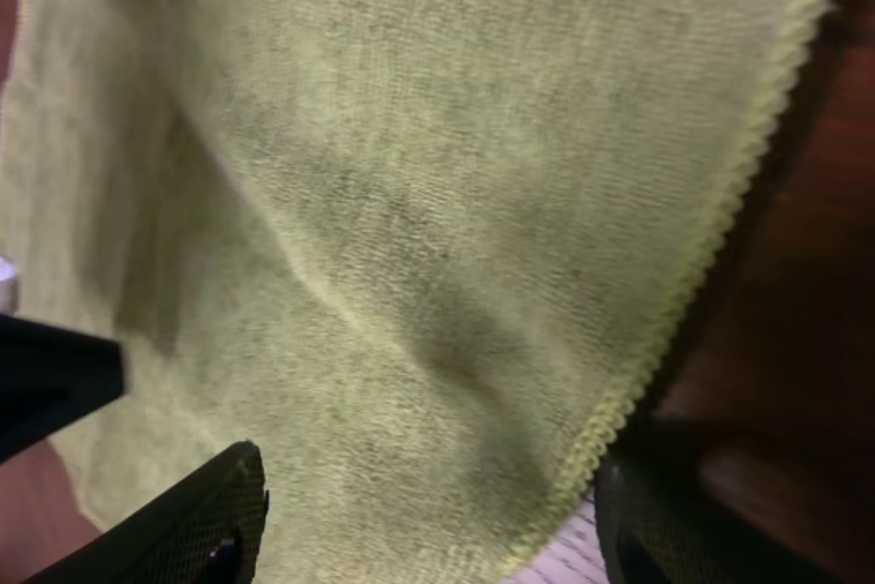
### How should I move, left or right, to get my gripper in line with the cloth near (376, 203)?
Left.

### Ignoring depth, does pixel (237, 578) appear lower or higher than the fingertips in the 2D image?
Pixel (237, 578) is lower in the 2D image.

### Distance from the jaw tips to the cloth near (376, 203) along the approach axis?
The cloth near (376, 203) is 4.3 centimeters ahead.

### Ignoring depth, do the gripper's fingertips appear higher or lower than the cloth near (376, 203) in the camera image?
The gripper's fingertips are lower in the camera image.

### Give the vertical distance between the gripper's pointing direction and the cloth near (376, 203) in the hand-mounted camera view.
Target offset 4.0 centimeters up.

